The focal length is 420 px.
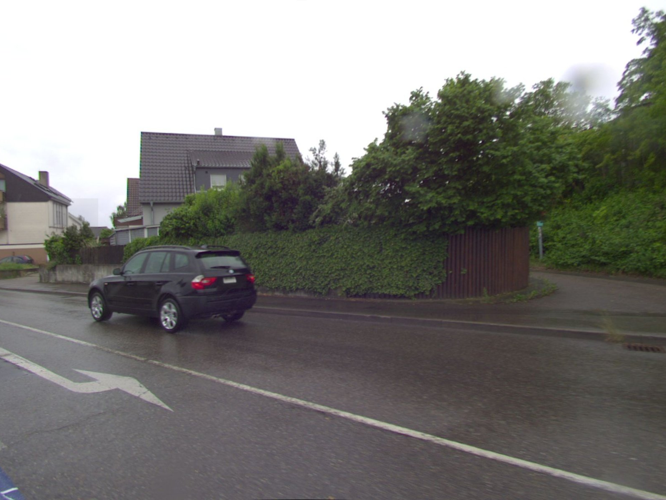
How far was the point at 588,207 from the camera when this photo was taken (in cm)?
1707

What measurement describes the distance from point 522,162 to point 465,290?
10.4 ft

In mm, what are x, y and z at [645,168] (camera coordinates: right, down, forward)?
(11544, -2930, 16234)

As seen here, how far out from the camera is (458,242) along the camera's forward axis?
10.4 meters

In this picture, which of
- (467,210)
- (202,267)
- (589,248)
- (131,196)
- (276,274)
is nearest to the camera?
(202,267)

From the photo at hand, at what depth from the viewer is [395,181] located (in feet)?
35.7

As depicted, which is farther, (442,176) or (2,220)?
(2,220)

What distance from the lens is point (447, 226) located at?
1005cm

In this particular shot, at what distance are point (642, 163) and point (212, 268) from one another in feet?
55.6

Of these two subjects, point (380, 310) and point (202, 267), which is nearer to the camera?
point (202, 267)

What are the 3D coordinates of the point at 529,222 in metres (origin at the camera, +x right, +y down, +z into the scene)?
(4.91, -0.68, 10.79)

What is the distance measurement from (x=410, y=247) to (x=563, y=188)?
367 centimetres

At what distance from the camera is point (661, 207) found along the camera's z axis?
14.2 metres

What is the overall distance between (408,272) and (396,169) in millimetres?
2568

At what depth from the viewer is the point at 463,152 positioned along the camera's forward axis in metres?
10.3

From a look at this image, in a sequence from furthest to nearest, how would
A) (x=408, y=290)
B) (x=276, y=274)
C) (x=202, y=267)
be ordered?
(x=408, y=290)
(x=276, y=274)
(x=202, y=267)

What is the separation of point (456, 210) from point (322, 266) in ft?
12.4

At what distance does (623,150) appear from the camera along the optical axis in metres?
16.5

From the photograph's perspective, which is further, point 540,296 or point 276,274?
point 540,296

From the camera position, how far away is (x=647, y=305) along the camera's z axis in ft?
29.8

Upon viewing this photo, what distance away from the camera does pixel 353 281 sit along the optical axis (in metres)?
11.1

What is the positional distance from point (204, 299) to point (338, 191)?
5.54m

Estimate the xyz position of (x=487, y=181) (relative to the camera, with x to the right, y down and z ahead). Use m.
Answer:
(3.64, -1.58, 10.11)
